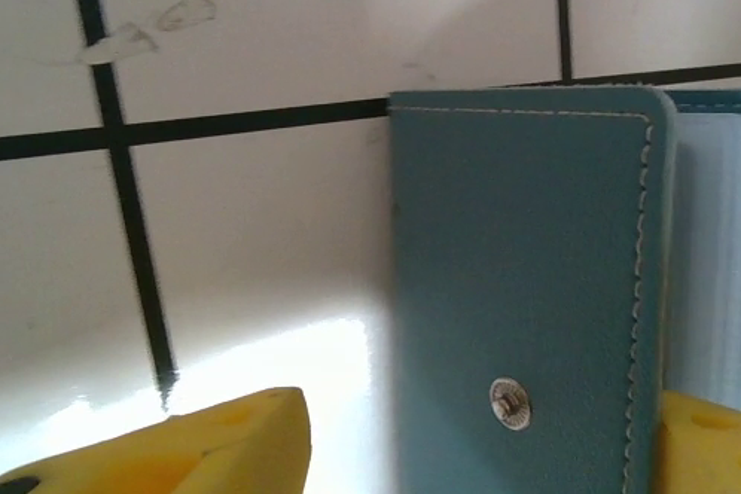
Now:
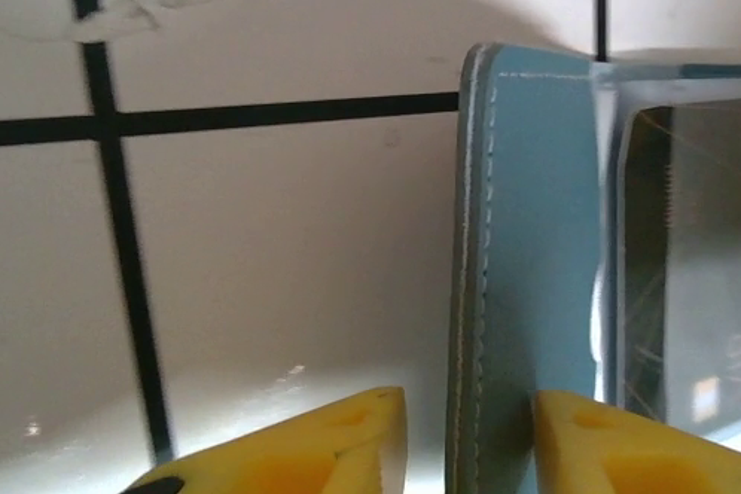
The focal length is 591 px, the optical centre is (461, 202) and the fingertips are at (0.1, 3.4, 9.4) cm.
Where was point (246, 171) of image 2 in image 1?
[242, 172]
